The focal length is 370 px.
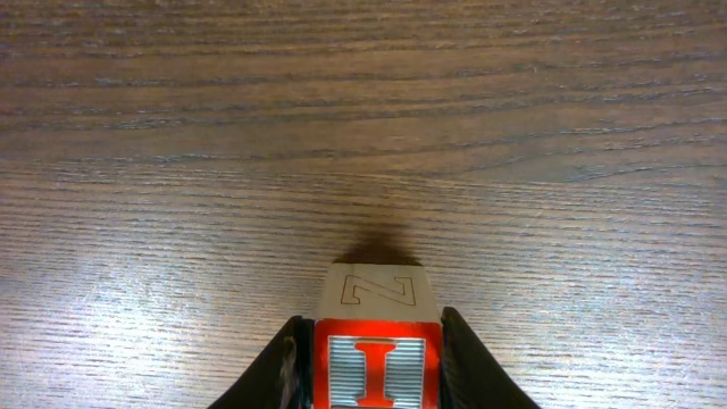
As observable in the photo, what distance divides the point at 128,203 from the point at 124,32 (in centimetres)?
4.9

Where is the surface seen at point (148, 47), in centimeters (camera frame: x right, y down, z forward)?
(-5.9, -4.3, 10.0)

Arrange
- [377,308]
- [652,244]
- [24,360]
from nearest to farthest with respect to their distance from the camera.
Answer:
[377,308]
[652,244]
[24,360]

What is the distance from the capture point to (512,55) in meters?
0.096

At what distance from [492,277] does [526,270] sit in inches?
0.41

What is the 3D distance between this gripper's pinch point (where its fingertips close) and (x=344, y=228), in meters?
0.031

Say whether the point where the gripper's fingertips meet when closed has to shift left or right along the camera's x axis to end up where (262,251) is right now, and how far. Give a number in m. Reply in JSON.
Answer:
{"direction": "left", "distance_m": 0.030}

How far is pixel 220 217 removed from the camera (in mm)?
112

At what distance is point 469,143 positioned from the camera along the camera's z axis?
0.102 m

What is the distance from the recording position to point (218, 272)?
11.7cm

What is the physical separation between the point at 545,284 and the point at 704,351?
5.7 cm

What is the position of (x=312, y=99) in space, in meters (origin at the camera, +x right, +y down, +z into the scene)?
(-0.014, -0.029, 0.101)

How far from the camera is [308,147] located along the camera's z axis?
0.105m

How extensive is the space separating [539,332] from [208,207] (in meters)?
0.111

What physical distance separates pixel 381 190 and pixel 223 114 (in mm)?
50

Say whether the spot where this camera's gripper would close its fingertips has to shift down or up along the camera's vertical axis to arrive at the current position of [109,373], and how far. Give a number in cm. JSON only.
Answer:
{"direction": "down", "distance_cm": 2.6}

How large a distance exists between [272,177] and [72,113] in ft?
0.199

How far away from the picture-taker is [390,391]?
0.079 m

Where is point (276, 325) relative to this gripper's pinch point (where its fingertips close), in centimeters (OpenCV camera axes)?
(-2.8, 0.6, 2.6)

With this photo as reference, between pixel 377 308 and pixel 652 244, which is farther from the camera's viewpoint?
pixel 652 244

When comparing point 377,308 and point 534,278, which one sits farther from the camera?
point 534,278

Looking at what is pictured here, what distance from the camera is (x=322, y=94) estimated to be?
0.101 metres

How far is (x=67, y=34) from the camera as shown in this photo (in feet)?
0.328

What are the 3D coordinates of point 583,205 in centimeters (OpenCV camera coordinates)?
(6.3, 0.0, 10.6)

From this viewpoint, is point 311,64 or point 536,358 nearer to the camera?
point 311,64

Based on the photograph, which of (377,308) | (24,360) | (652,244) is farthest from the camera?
(24,360)

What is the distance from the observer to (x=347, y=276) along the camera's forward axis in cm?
10.0
